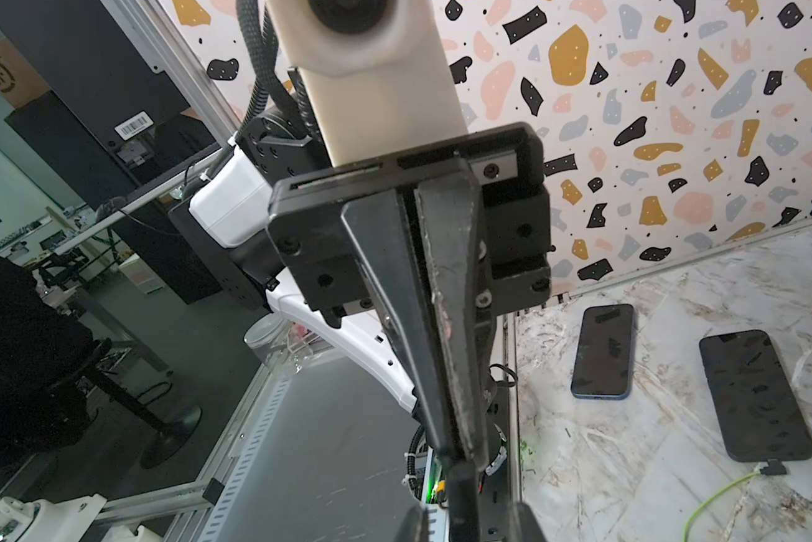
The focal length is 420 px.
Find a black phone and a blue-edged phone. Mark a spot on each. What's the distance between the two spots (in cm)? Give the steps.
Black phone: pixel (765, 432), depth ≈ 40.6 cm
Blue-edged phone: pixel (608, 323), depth ≈ 58.7 cm
Difference in the image plane ≈ 12.6 cm
Depth difference = 58.7 − 40.6 = 18.1 cm
Total distance = √(difference in the image plane² + depth difference²) = √(12.6² + 18.1²) = 22.1 cm
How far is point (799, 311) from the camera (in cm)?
49.1
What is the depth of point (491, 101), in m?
0.597
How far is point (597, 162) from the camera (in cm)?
63.3
